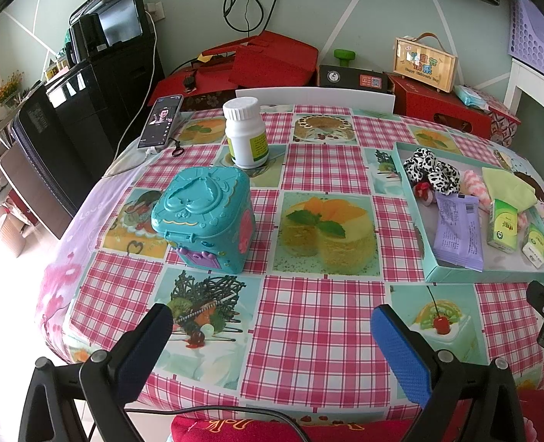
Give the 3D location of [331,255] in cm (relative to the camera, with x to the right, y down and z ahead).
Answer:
(6.3, 3.6, 24.2)

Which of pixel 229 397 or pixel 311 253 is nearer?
pixel 229 397

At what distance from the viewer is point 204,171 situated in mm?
218

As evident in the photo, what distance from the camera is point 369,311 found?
0.196 meters

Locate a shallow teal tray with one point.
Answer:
(483, 276)

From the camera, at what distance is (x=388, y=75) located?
60.1 centimetres

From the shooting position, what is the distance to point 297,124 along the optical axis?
436 mm

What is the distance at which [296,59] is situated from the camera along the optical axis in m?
0.513

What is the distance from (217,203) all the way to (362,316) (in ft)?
0.534

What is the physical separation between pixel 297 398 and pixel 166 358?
12.3 cm

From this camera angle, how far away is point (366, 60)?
0.649m

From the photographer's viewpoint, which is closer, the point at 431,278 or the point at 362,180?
the point at 431,278

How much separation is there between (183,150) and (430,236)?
16.88 inches

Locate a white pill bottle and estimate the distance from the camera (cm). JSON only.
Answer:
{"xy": [246, 132], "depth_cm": 30.9}

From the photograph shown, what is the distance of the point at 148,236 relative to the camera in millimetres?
280

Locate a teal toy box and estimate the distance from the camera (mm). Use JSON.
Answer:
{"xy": [204, 221], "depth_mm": 178}

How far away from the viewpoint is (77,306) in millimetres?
215

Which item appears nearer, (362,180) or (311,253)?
(311,253)

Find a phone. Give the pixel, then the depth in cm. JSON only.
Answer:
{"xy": [160, 121], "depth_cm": 45.7}

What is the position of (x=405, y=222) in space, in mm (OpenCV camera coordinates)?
(165, -1, 259)

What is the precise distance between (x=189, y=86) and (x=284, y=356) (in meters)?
0.697
